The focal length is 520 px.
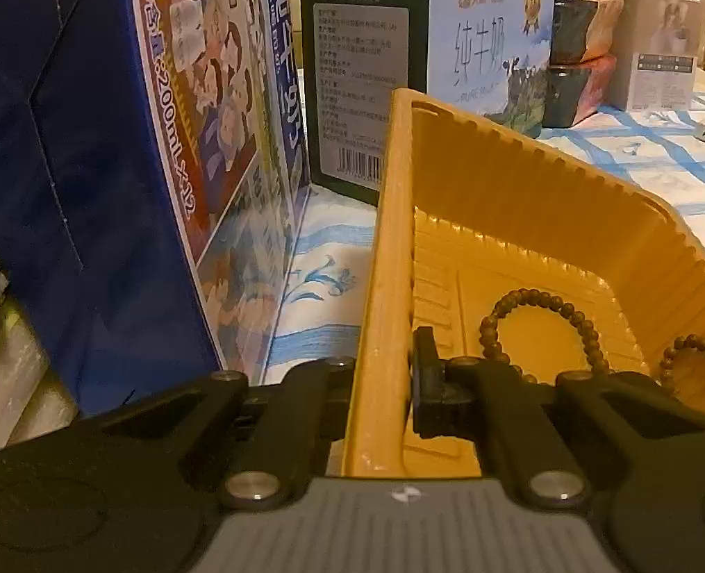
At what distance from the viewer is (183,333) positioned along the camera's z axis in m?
0.197

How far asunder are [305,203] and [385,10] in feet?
0.574

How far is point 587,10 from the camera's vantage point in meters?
0.505

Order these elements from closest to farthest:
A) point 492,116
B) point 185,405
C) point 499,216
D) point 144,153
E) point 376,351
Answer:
point 185,405, point 376,351, point 144,153, point 499,216, point 492,116

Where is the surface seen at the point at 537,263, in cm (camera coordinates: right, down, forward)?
(12.0, -1.3, 32.3)

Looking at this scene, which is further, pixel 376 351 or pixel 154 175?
pixel 154 175

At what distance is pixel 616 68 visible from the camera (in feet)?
2.066

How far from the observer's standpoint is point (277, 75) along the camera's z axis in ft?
1.055

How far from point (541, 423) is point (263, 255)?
23.6 centimetres

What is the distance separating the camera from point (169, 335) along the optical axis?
0.652 feet

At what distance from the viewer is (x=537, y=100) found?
0.526m

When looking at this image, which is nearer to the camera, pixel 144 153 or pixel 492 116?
pixel 144 153

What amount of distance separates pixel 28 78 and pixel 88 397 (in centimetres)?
15.6

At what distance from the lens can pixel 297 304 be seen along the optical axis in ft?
1.098

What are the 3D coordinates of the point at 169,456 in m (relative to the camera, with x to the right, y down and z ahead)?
(-0.026, 0.025, 0.068)

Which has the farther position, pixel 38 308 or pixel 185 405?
pixel 38 308

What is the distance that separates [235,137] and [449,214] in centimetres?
14.4

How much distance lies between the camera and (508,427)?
7.5 cm

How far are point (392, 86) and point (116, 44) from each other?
264 millimetres

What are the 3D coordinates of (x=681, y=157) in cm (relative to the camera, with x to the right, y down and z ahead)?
(38.6, -14.2, 50.6)

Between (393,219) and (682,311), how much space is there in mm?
202

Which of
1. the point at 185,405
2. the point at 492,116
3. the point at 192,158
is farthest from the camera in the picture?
the point at 492,116

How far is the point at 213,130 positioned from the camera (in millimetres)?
206
